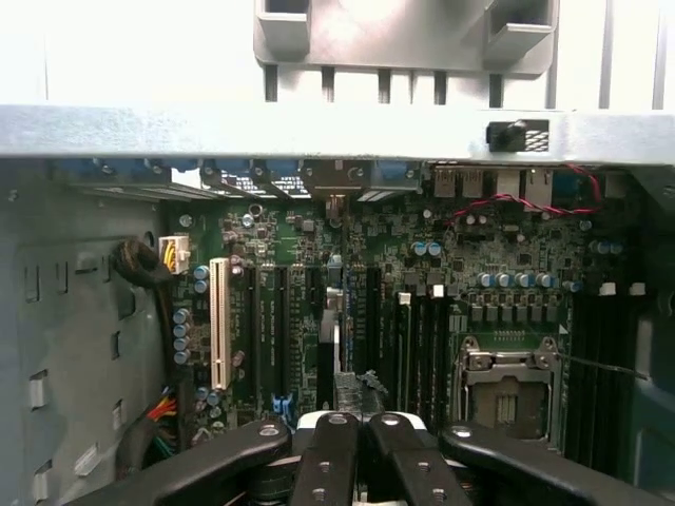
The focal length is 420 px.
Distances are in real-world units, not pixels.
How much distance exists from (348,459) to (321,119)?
94 mm

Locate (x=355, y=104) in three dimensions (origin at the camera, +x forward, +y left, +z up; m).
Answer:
(0.126, -0.006, 0.047)

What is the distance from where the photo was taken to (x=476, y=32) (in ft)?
0.94

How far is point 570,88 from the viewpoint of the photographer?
0.965 feet

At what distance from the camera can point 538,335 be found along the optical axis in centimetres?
28.7

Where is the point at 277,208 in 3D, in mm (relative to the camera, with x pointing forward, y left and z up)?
(277, 39, 33)

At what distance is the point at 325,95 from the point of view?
290 millimetres

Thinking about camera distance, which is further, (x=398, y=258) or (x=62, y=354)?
(x=398, y=258)

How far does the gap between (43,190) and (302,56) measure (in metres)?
0.19

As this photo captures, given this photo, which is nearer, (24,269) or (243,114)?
(243,114)

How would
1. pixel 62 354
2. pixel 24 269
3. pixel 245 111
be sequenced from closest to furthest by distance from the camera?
pixel 245 111
pixel 24 269
pixel 62 354

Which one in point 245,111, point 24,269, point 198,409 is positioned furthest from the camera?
point 198,409

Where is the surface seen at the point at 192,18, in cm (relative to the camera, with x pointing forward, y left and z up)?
(28.5, 10.0, 16.6)

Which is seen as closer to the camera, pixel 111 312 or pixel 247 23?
pixel 111 312

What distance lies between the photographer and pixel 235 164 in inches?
6.25

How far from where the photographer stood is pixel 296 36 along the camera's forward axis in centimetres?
26.5

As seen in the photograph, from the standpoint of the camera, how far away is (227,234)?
271 mm

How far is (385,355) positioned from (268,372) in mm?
81

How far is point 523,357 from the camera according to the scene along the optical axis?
0.926 feet

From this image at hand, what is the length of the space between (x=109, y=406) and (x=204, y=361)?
0.07m

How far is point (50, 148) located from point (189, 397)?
7.61 inches

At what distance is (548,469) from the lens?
84mm

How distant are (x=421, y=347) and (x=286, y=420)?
104 mm
